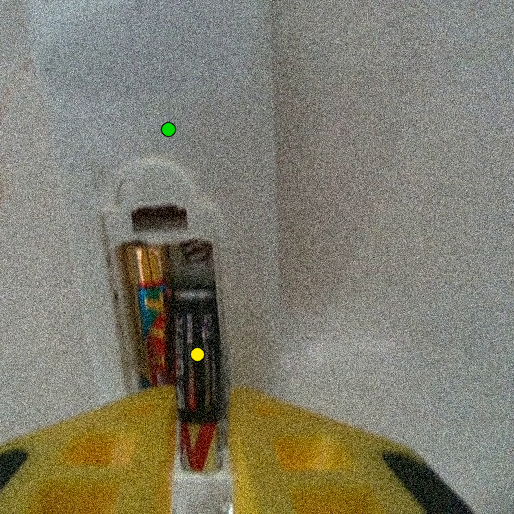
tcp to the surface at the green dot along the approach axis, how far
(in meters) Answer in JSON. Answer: {"value_m": 0.015}
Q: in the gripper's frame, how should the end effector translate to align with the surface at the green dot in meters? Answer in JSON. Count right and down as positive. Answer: {"right_m": -0.007, "down_m": -0.058}
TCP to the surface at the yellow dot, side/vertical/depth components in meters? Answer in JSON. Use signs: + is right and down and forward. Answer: {"right_m": -0.001, "down_m": -0.010, "forward_m": 0.006}
